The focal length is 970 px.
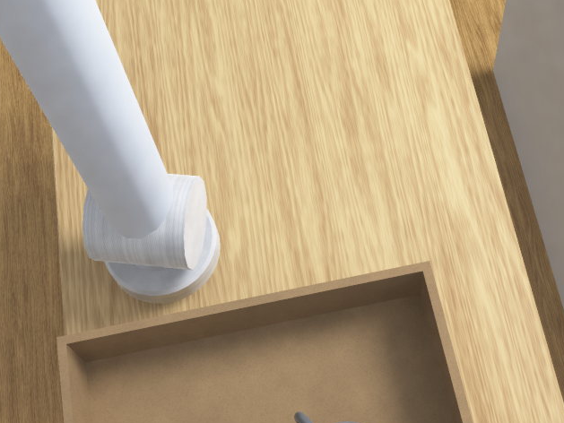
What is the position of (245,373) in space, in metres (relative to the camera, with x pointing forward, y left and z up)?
(1.059, 0.040, -0.177)

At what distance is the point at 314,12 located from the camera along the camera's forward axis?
4.096 ft

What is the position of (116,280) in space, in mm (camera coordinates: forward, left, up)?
(1092, 187, -78)

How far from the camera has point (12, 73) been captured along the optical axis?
2059 millimetres

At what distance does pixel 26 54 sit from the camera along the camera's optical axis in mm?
714

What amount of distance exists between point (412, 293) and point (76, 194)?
420 millimetres

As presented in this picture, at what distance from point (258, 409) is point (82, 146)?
369 millimetres

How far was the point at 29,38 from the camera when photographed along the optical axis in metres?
0.694

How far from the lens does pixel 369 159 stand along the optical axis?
3.788ft

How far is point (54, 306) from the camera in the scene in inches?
72.01

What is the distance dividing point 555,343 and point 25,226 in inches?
40.28

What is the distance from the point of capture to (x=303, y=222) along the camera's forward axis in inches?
44.45

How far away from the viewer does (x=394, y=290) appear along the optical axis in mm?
1051

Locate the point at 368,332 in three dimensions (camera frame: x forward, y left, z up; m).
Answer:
(1.064, -0.094, -0.132)

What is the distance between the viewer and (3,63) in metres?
2.072
